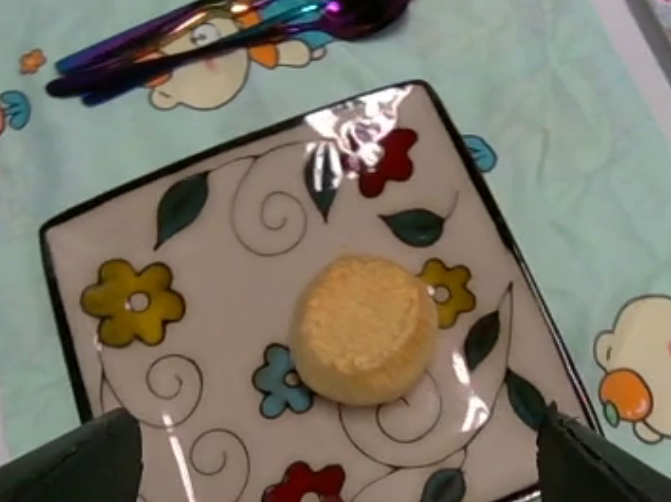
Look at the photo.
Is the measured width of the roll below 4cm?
No.
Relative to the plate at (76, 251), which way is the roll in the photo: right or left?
right
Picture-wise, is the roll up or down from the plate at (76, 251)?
down
